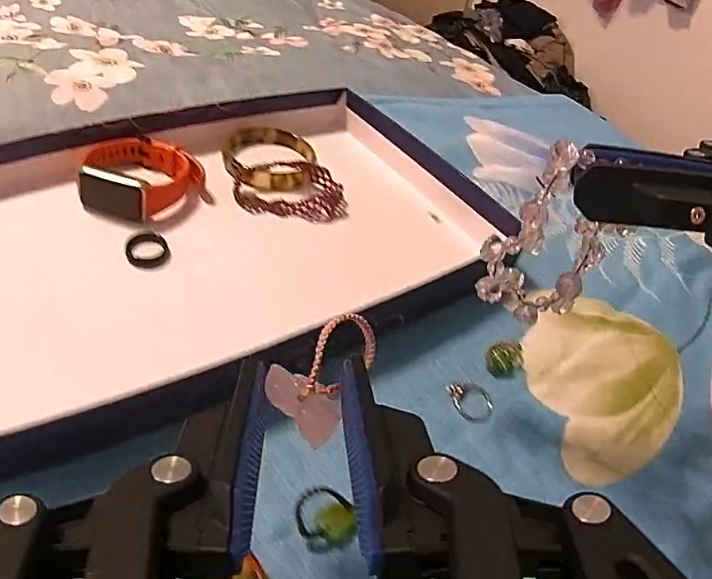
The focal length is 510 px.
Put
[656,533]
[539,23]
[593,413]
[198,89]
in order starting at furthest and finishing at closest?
[539,23] → [198,89] → [593,413] → [656,533]

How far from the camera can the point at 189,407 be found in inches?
7.12

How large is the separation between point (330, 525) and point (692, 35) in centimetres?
170.2

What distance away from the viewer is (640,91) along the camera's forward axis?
55.70 inches

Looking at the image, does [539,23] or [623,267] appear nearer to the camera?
[623,267]

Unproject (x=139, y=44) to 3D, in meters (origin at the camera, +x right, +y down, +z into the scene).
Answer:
(-0.286, -0.327, 0.582)

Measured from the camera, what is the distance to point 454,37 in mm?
1647

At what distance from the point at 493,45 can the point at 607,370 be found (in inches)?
61.83

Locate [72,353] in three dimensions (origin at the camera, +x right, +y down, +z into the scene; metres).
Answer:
(-0.119, 0.029, 0.191)

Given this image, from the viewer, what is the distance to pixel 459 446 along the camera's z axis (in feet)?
0.69

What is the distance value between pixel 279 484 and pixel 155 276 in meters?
0.12

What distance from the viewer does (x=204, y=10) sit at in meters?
0.83

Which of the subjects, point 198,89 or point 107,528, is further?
point 198,89

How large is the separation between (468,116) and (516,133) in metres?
0.05

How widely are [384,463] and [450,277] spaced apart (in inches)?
6.53

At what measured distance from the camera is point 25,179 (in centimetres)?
24.6

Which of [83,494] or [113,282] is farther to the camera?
[113,282]

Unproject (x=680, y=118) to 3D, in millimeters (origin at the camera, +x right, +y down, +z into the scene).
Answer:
(1059, -509, 1330)

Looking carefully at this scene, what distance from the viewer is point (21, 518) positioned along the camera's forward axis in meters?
0.06

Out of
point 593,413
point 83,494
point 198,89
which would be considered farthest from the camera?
point 198,89

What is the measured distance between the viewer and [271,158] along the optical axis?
328 mm

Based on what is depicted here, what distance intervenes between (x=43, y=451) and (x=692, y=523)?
0.29 metres

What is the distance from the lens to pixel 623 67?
1.43 m
